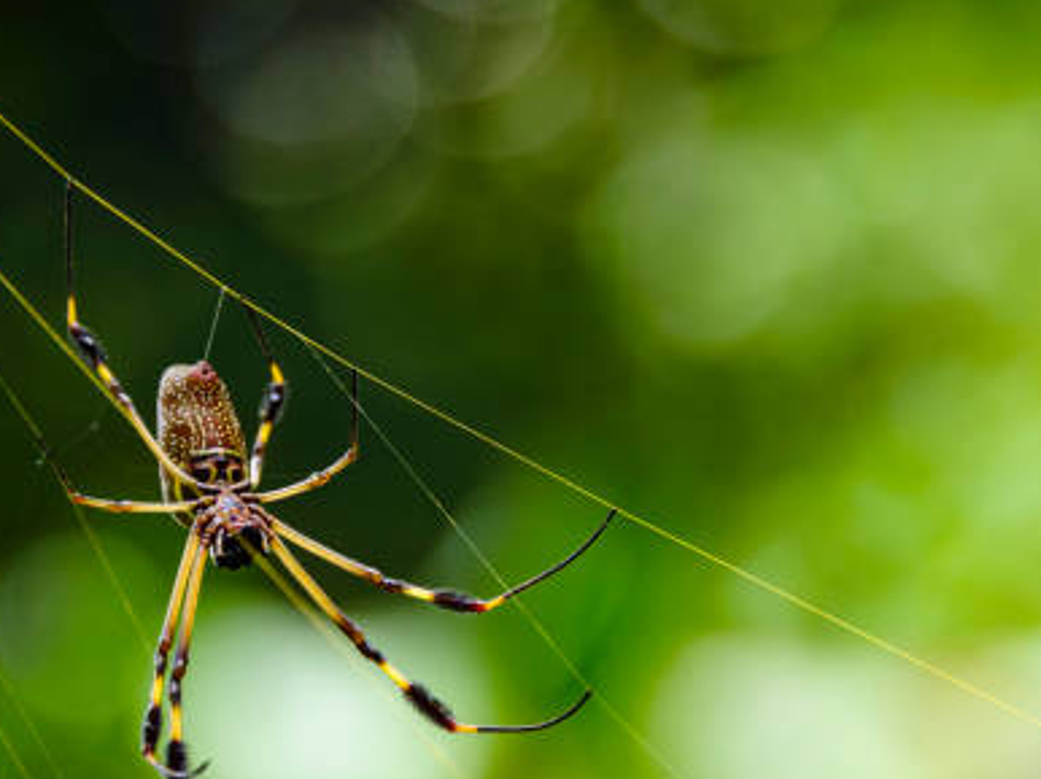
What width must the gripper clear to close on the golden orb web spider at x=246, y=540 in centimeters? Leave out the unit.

9.2

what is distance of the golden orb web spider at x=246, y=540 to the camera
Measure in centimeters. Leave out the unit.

20.0

